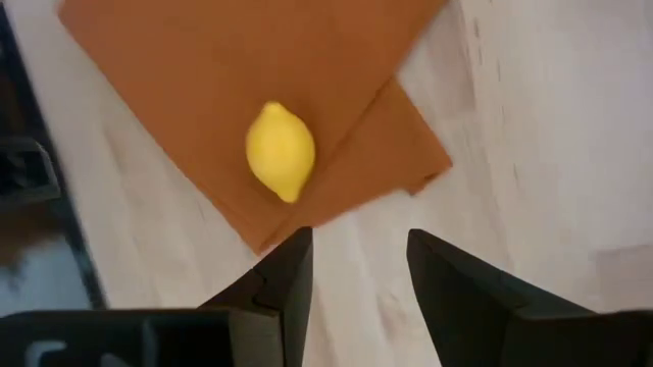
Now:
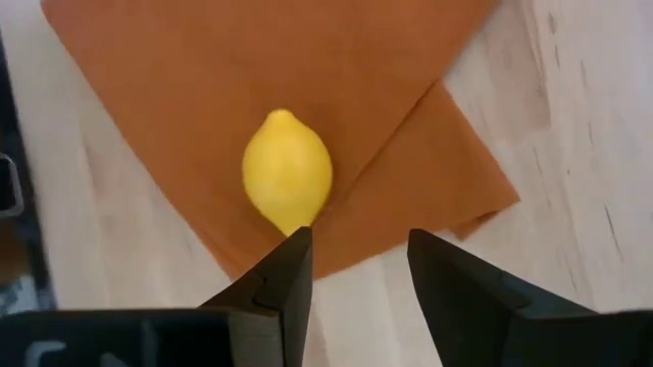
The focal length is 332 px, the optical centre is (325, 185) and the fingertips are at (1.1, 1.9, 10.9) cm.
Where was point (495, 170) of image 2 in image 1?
[435, 144]
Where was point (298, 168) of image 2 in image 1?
[290, 149]
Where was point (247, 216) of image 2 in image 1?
[251, 186]
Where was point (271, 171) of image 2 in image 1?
[269, 152]
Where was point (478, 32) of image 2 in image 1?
[422, 35]
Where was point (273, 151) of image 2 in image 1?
[270, 136]
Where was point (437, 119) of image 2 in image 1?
[392, 107]
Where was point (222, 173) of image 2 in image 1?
[228, 153]
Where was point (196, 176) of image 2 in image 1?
[206, 155]
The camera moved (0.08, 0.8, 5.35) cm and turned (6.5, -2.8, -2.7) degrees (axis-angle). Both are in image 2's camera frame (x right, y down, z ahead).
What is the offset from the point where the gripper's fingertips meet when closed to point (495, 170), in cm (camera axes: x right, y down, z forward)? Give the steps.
Same point in image 1: (435, 144)
Lens distortion: small
Corrected for the turn = (435, 144) rotated by (-6.5, 2.8, 2.7) degrees = (453, 187)
Disparity in x = 453 - 495 = -42 px
Pixels from centre = 453 - 325 = 128 px
Depth = (focal length * move right - pixels from centre * move ahead) / disparity = (332 * 0.08 - 128 * 5.35) / (-42) = (26.56 - 684.8) / (-42) = -658.24 / (-42) = 15.7 cm
Right of the camera = (x - centre x) * depth / focal length = (495 - 325) * 15.7 / 332 = 8.0 cm
Down from the camera = (y - centre y) * depth / focal length = (170 - 185) * 15.7 / 332 = -0.7 cm
From the fingertips = (right, down, depth) - fingertips = (8.0, -0.7, 15.7) - (1.1, 1.9, 10.9) = (6.9, -2.6, 4.8) cm
Between the fingers? no
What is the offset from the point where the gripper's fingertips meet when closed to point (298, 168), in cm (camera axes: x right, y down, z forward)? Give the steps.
Same point in image 1: (290, 149)
Lens distortion: small
Corrected for the turn = (290, 149) rotated by (-6.5, 2.8, 2.7) degrees = (307, 186)
Disparity in y = 186 - 168 = 18 px
Pixels from centre = 186 - 185 = 1 px
Depth = (focal length * move down - pixels from centre * move ahead) / disparity = (332 * 0.8 - 1 * 5.35) / 18 = (265.6 - 5.35) / 18 = 260.25 / 18 = 14.5 cm
Right of the camera = (x - centre x) * depth / focal length = (298 - 325) * 14.5 / 332 = -1.2 cm
Down from the camera = (y - centre y) * depth / focal length = (168 - 185) * 14.5 / 332 = -0.7 cm
From the fingertips = (right, down, depth) - fingertips = (-1.2, -0.7, 14.5) - (1.1, 1.9, 10.9) = (-2.3, -2.6, 3.6) cm
Between the fingers? no
